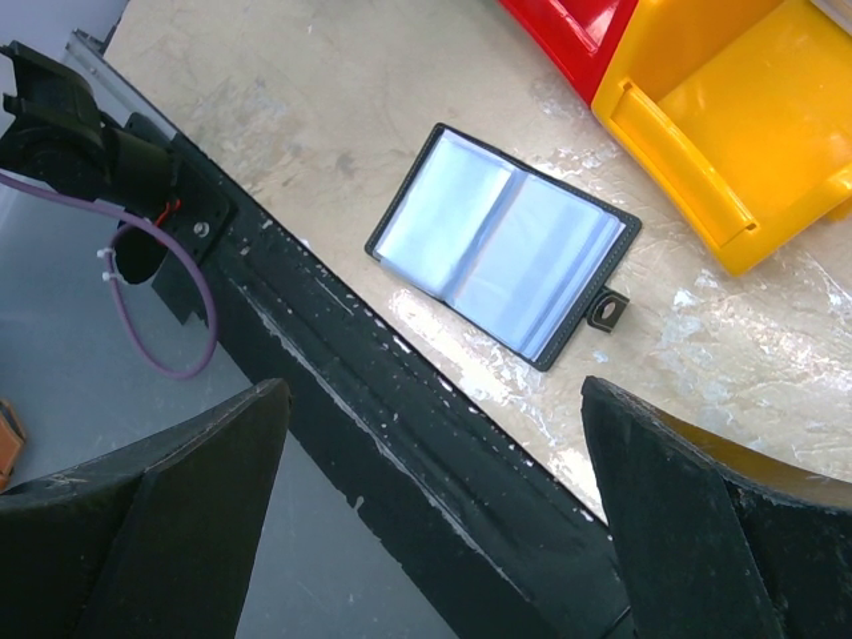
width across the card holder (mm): 98
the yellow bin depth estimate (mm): 274
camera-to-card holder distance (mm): 320
